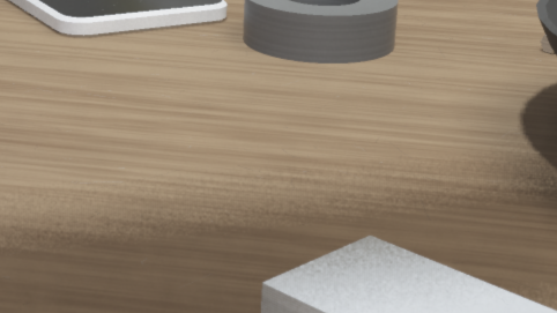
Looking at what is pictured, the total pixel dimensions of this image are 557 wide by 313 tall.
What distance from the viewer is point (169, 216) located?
13.33 inches

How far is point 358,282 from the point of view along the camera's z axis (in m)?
0.259

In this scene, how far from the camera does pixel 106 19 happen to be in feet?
1.638

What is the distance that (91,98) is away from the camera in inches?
16.85

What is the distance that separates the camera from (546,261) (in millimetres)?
322

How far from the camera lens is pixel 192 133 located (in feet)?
1.313
